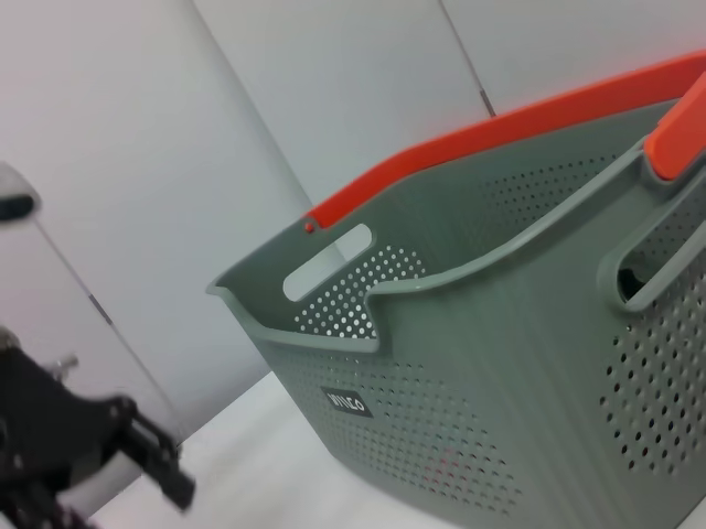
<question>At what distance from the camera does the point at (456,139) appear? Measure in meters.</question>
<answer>0.568m</answer>
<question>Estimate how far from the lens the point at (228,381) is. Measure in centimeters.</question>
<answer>88.4cm</answer>
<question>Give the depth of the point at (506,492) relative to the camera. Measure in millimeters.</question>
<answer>351mm</answer>
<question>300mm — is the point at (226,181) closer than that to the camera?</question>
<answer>nope</answer>
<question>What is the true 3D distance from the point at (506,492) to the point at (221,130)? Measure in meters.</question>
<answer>0.623m</answer>
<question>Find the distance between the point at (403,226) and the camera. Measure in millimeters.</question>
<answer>628mm</answer>
